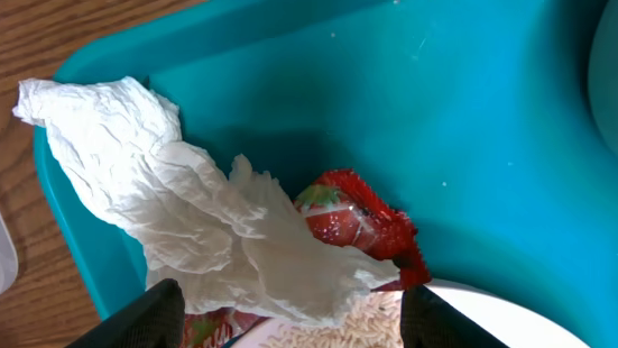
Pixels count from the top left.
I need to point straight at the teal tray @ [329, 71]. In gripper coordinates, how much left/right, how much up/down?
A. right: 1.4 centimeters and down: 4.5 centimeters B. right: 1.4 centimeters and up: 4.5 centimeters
B.
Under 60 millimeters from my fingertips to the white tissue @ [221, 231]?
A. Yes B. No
A.
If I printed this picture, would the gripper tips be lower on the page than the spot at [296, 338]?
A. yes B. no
B.
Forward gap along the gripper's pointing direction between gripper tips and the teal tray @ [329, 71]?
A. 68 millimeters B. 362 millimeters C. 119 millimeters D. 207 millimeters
A.
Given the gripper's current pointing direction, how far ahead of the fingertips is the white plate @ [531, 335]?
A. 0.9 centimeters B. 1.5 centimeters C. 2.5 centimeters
C.
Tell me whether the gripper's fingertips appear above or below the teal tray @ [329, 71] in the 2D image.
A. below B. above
A.
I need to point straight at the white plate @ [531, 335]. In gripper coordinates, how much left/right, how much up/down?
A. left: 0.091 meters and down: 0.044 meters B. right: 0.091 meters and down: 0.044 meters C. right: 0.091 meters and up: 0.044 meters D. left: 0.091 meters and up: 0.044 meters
B.
